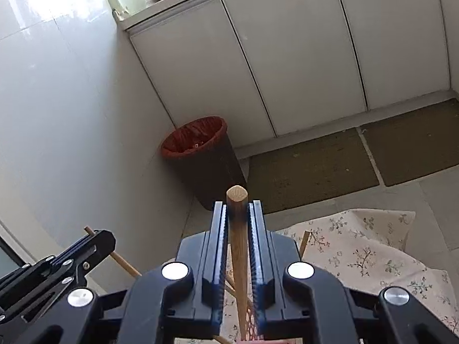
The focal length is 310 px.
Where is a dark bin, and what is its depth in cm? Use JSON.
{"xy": [200, 152], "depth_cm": 101.5}
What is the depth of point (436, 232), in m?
0.705
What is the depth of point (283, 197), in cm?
109.7
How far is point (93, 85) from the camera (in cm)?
86.6
